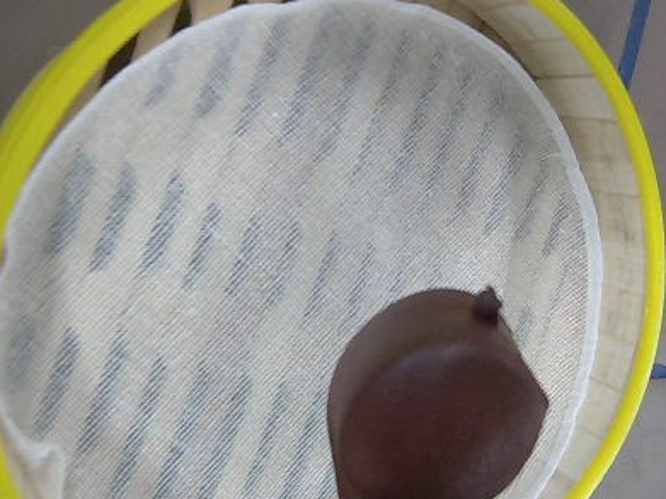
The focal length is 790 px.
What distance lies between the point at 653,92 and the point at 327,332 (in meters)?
0.249

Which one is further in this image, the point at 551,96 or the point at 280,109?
the point at 551,96

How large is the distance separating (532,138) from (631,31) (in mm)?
163

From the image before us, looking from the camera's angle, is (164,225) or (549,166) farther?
(549,166)

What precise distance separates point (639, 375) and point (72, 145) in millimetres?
196

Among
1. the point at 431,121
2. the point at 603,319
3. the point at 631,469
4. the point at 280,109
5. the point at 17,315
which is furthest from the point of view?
the point at 631,469

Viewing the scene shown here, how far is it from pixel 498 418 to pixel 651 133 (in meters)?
0.325

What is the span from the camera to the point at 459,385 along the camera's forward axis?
0.434ft

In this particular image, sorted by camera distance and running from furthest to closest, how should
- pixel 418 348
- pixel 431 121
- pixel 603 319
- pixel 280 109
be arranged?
pixel 603 319
pixel 431 121
pixel 280 109
pixel 418 348

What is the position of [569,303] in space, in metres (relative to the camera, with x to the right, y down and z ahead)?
(0.088, 0.020, 0.292)

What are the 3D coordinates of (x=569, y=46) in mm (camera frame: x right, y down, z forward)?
(73, -62, 241)

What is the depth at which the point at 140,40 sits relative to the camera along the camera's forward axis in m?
0.207

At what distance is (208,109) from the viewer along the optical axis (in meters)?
0.231

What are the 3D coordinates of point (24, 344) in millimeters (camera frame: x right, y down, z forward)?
(-86, 27, 221)

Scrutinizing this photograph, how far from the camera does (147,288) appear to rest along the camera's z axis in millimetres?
236

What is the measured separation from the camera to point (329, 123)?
0.820 ft

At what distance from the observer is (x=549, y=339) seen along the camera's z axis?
29.3 cm

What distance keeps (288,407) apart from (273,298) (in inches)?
1.49

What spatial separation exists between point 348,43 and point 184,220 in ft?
0.241

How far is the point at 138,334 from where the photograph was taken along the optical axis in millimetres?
237

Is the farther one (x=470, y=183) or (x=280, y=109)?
(x=470, y=183)

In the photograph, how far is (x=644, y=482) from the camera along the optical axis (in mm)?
450

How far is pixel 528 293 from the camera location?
28.9 centimetres
